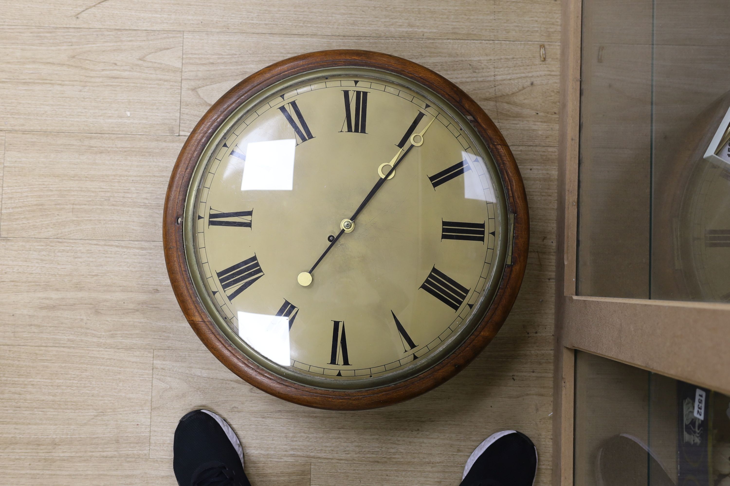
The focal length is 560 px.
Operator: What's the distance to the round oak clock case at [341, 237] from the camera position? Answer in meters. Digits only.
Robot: 0.725
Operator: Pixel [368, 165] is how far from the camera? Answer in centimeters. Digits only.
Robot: 73.2
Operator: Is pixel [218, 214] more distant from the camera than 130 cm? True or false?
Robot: false
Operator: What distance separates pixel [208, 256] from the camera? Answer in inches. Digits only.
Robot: 29.1
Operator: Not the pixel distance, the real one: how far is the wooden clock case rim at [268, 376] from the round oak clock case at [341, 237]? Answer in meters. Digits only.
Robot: 0.206
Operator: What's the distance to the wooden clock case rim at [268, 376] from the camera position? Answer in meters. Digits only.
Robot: 0.734
